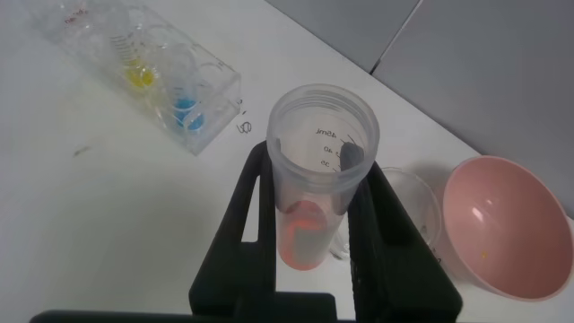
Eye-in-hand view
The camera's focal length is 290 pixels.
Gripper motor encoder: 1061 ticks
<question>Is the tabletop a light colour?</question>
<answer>Yes, it is whitish.</answer>
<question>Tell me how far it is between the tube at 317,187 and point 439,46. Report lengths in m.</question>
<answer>0.336</answer>
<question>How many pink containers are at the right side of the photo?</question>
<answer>There is one pink container on the right.</answer>
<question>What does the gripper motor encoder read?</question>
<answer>1061 ticks</answer>
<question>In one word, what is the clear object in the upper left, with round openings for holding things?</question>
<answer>Rack</answer>
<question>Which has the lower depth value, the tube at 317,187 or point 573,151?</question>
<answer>tube at 317,187</answer>
